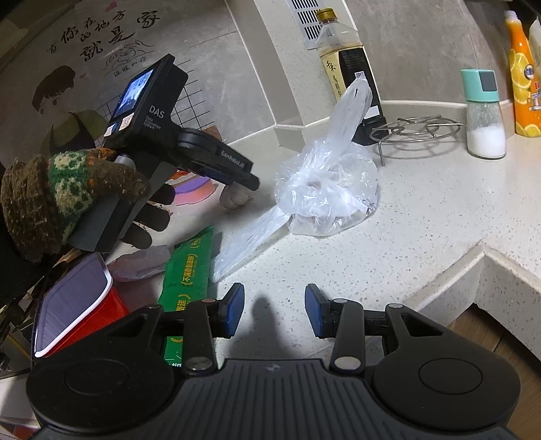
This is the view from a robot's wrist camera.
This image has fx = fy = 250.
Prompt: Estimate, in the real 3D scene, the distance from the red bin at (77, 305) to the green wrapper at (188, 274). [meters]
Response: 0.139 m

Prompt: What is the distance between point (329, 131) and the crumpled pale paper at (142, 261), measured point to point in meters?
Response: 0.255 m

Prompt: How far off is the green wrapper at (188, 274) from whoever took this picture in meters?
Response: 0.211 m

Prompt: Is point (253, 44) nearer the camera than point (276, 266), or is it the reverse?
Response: point (276, 266)

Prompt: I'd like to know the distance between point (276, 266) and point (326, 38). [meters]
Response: 0.395 m

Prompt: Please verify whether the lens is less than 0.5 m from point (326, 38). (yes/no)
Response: yes

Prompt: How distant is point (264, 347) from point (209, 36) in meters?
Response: 0.678 m

